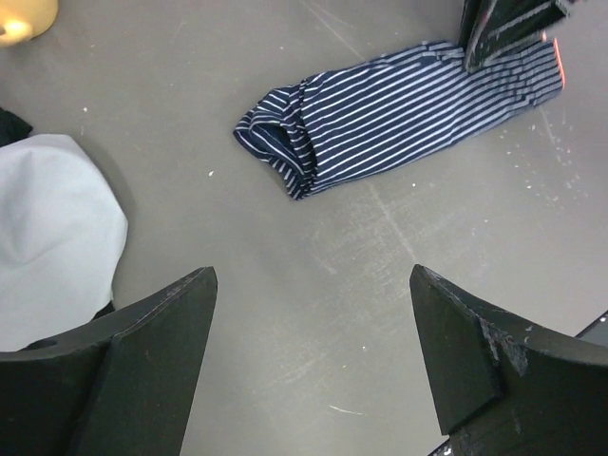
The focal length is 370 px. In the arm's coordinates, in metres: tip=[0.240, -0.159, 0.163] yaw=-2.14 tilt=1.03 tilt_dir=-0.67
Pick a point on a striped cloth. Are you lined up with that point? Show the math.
Striped cloth: pixel (343, 125)
Going straight down, the gripper lands at: (284, 280)
Offset right in the image ≈ 0.045 m
Offset up in the image ≈ 0.121 m
Image right, in the arm's axes = (cos(yaw), sin(yaw)) = (cos(-2.14), sin(-2.14)) = (-0.539, -0.842)
Image up, in the arm's axes = (-sin(yaw), cos(yaw)) = (0.842, -0.539)
Move = offset right × image right + offset up × image up = 0.045 × (-0.539, -0.842) + 0.121 × (0.842, -0.539) = (0.078, -0.103) m
Target = tip + move = (0.240, -0.159) + (0.078, -0.103) = (0.318, -0.262) m
Distance to move = √(0.078² + (-0.103)²) = 0.129 m
Lined up (within 0.02 m)? 0.129 ≥ 0.02, so no
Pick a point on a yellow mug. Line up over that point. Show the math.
Yellow mug: pixel (26, 19)
Going straight down, the gripper lands at: (284, 280)
Offset right in the image ≈ -0.185 m
Offset up in the image ≈ 0.180 m
Image right, in the arm's axes = (cos(yaw), sin(yaw)) = (cos(-2.14), sin(-2.14)) = (-0.539, -0.842)
Image up, in the arm's axes = (-sin(yaw), cos(yaw)) = (0.842, -0.539)
Move = offset right × image right + offset up × image up = -0.185 × (-0.539, -0.842) + 0.180 × (0.842, -0.539) = (0.251, 0.059) m
Target = tip + move = (0.240, -0.159) + (0.251, 0.059) = (0.491, -0.100) m
Distance to move = √(0.251² + 0.059²) = 0.258 m
Lined up to begin with (within 0.02 m)? 0.258 ≥ 0.02, so no
